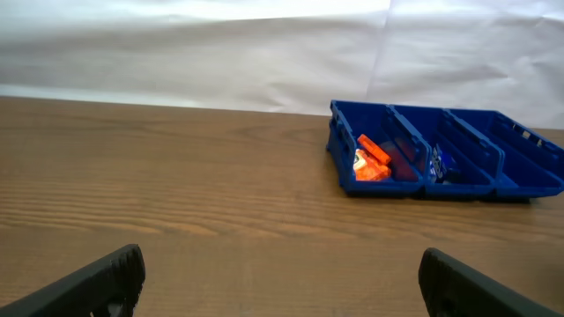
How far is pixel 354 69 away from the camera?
557mm

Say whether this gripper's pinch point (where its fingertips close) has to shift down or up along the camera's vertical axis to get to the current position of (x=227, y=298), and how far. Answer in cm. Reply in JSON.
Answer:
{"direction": "down", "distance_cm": 9.0}

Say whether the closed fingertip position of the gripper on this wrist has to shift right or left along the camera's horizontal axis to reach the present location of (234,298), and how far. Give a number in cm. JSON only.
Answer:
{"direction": "left", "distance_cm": 3.7}

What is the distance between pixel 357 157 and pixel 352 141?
0.06m

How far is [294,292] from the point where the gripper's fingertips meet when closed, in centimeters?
19.3

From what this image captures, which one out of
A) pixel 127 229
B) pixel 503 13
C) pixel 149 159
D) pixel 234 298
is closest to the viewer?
pixel 234 298

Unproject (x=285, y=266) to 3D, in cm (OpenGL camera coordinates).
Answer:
(1.0, -10.9, -29.1)

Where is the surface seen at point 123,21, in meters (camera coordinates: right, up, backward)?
(-0.277, 0.252, -0.517)

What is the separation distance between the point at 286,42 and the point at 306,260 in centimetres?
40.0

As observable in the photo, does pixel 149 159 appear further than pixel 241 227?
Yes

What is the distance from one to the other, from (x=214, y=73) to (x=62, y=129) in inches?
11.21

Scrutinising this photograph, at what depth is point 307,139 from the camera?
0.53 metres

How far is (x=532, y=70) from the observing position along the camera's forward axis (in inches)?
22.23

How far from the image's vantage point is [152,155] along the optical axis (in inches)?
17.42

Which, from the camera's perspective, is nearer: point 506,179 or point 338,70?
point 506,179

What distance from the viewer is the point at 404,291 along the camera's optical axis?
275 millimetres

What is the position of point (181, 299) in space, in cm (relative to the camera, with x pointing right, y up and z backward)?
(-8.4, -12.5, -25.2)

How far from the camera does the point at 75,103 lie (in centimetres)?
58.1

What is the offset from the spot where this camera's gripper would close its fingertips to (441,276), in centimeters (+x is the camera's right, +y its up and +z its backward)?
(4.6, 0.3, 1.7)

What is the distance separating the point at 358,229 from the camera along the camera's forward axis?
343mm

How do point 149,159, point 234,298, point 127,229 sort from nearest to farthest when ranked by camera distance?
point 234,298 → point 127,229 → point 149,159

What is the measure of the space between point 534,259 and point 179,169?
0.46 metres

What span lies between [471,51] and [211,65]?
19.72 inches

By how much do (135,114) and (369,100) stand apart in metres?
0.47

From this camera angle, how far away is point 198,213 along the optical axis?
0.34 m

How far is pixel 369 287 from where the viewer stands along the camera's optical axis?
0.910 ft
